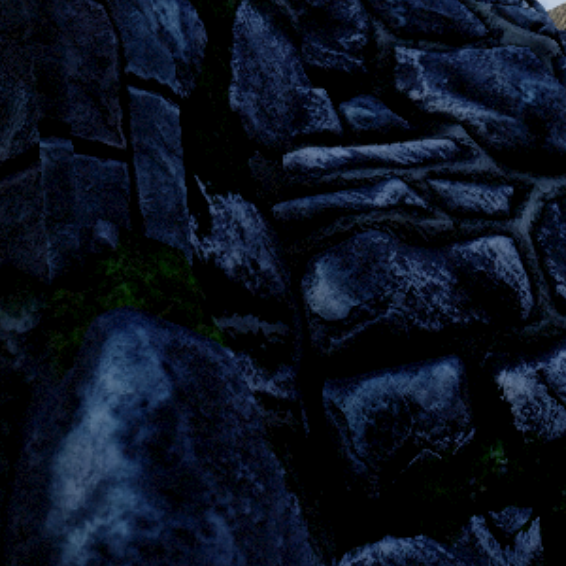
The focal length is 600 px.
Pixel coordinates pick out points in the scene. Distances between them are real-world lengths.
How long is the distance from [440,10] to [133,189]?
1817 mm

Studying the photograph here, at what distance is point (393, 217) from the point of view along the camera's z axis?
1.54 meters

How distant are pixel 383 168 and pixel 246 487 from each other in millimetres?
1078

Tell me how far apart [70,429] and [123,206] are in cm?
36

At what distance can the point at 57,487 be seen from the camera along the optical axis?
836 mm

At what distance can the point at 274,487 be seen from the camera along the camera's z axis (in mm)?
947

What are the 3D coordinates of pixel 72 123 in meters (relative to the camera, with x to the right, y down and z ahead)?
(-0.31, -0.24, 0.97)

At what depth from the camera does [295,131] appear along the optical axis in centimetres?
184

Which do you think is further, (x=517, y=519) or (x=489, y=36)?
(x=489, y=36)

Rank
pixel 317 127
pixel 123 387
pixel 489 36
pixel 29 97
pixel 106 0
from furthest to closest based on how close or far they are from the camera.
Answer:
pixel 489 36
pixel 317 127
pixel 106 0
pixel 29 97
pixel 123 387

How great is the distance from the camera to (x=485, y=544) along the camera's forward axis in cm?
146

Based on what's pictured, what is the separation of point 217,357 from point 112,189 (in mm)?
318

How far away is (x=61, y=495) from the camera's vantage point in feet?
2.73

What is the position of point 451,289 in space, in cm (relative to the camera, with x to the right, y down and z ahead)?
(47, 2, 161)

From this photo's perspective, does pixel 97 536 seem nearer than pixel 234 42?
Yes

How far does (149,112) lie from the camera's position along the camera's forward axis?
3.71 feet

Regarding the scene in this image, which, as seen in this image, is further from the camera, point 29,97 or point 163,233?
point 163,233

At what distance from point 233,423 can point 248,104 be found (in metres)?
0.97

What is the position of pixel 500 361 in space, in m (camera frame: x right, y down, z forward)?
(0.62, 0.22, 1.64)

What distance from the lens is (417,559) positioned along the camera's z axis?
4.68 feet

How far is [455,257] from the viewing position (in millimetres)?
1641

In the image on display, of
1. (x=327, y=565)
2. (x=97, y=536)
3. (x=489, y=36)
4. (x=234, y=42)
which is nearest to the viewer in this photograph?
(x=97, y=536)

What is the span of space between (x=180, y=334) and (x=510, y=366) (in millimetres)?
1028
